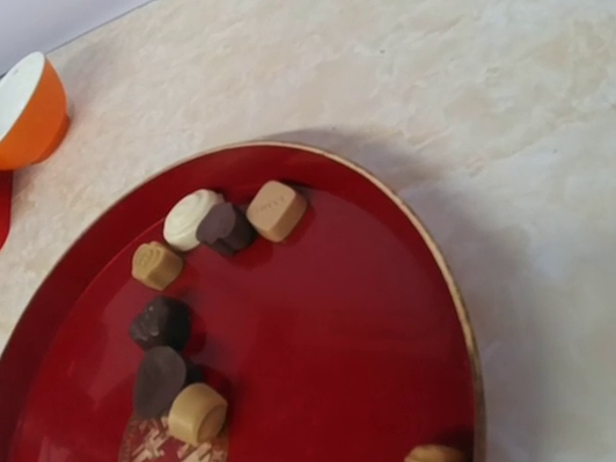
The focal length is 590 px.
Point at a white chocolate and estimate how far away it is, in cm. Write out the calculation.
Pixel: (185, 214)
Edge pixels: (172, 247), (205, 189)
Apparent size = √((205 − 172)² + (247 − 189)²) = 67 px
Physical size ≈ 3.5 cm
Distance from the camera = focal length × physical size ÷ apparent size = 590 × 3.5 ÷ 67 = 30.8 cm
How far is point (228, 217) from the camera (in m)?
0.284
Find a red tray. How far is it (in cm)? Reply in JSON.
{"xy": [332, 338], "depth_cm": 23.5}
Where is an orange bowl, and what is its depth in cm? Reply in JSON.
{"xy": [21, 122], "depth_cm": 45.3}
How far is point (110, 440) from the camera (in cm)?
29.0
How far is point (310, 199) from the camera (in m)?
0.278
